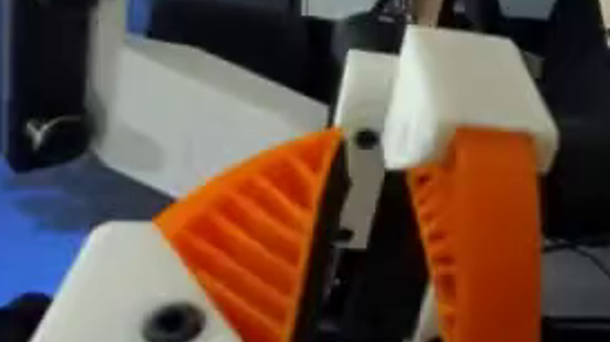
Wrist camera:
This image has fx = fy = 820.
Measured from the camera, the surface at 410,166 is 8.1 in away.
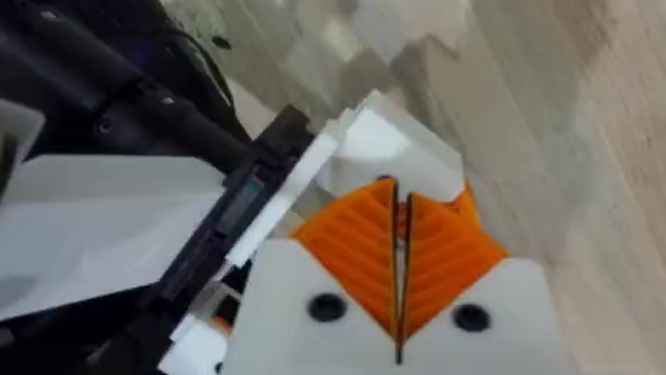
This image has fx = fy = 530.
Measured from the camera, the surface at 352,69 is 14.8 in away.
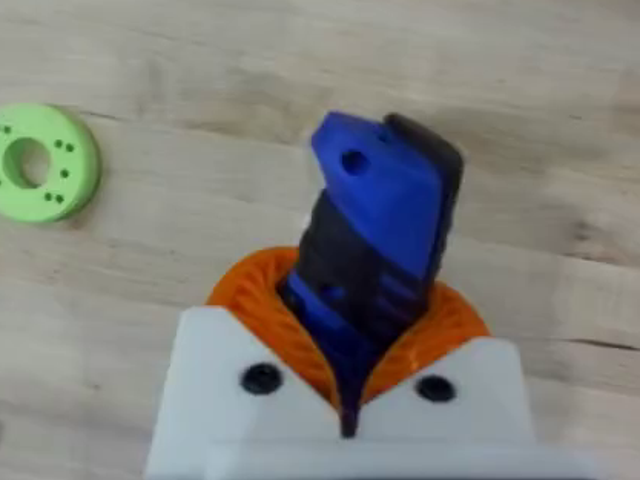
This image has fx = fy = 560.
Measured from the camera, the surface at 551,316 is 16.1 in away.
